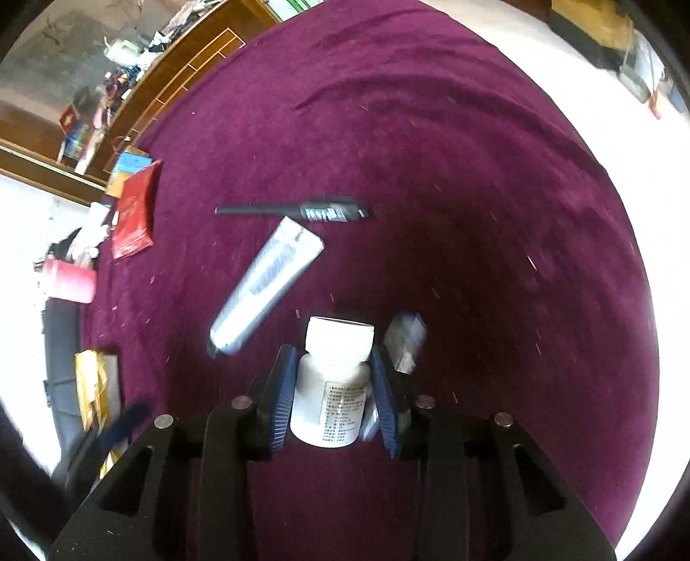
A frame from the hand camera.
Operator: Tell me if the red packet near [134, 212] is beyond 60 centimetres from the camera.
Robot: Nope
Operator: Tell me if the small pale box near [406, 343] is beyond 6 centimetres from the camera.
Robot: Yep
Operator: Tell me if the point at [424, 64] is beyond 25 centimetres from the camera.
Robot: Nope
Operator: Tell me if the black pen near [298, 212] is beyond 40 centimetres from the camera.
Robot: Nope
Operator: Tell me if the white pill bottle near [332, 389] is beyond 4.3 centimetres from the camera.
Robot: Yep
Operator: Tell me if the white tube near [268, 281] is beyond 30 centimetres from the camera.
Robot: Nope
